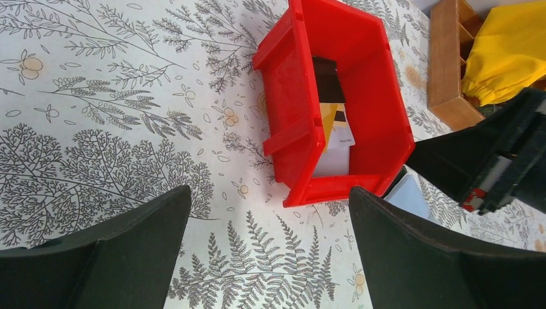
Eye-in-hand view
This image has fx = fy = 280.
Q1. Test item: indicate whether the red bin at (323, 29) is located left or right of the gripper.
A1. For alignment with the red bin at (323, 29), the direction of travel is right.

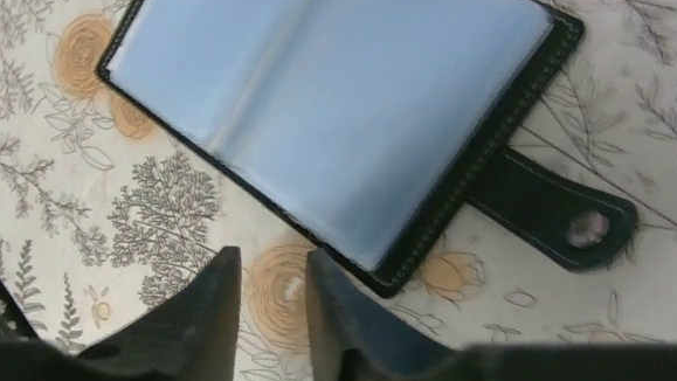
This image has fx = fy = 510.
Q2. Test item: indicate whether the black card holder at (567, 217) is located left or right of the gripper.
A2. For alignment with the black card holder at (567, 217), the direction of travel is right.

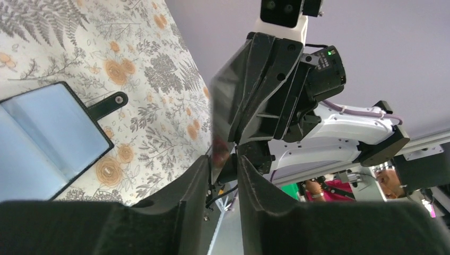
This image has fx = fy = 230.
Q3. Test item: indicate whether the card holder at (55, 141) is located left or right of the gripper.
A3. For alignment with the card holder at (55, 141), the direction of travel is left.

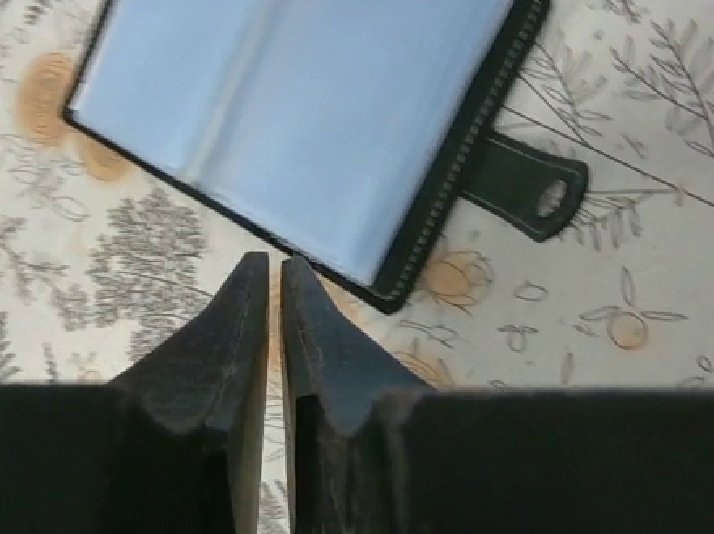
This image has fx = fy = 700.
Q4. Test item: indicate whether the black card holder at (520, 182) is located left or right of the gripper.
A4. For alignment with the black card holder at (520, 182), the direction of travel is right.

